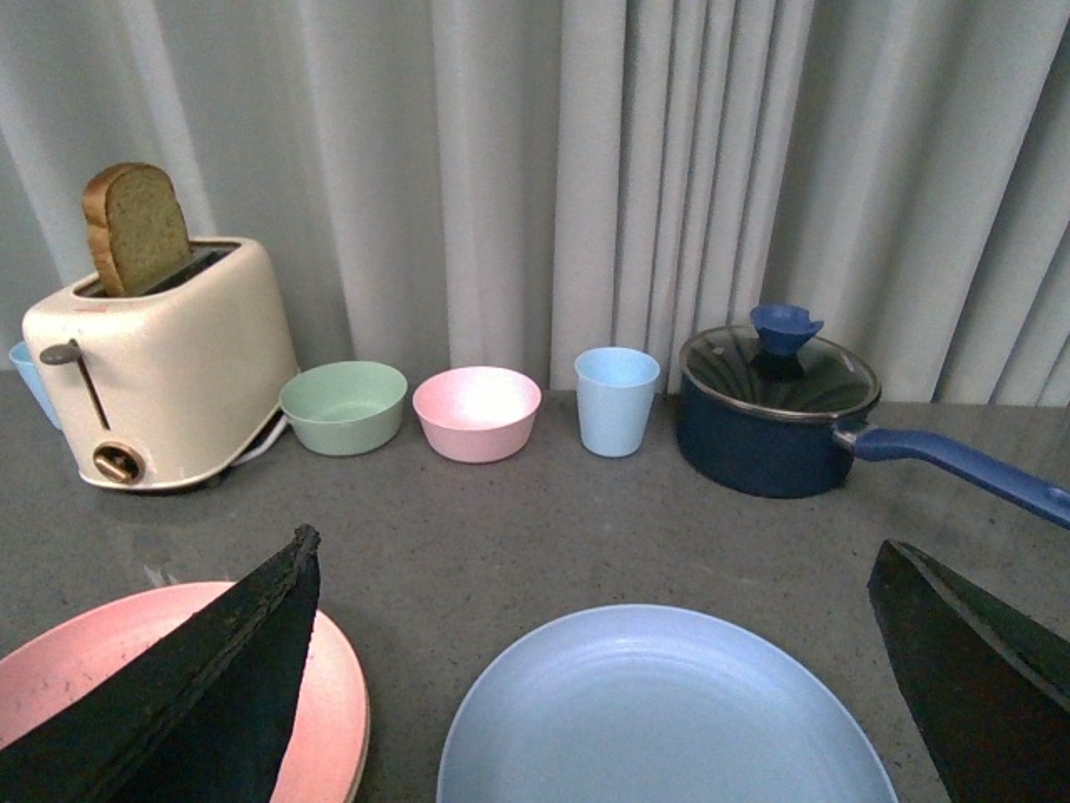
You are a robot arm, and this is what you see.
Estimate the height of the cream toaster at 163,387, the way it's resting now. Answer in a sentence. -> Its top is 15.8 centimetres up.
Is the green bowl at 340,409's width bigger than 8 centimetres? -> yes
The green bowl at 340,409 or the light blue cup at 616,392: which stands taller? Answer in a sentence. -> It's the light blue cup.
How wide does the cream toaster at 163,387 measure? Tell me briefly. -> Approximately 20.6 centimetres.
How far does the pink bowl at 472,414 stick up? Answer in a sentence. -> It stands 4.2 centimetres high.
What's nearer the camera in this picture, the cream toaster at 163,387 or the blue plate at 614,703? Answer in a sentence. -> The blue plate is closest.
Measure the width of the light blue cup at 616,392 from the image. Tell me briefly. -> Around 6.4 centimetres, I'd say.
